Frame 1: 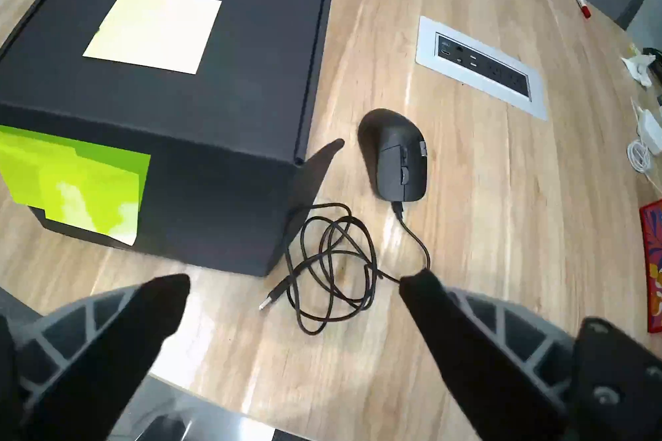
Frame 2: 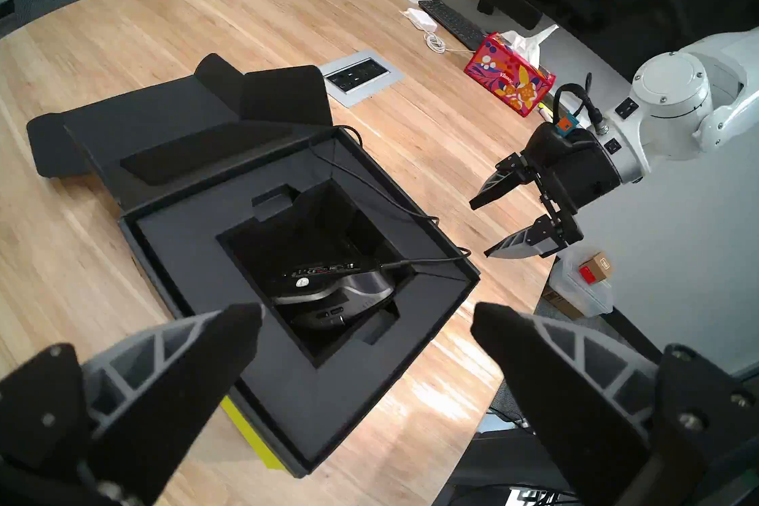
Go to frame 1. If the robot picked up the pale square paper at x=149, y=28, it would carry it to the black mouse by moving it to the right in the frame.
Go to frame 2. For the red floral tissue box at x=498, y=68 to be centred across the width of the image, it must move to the left.
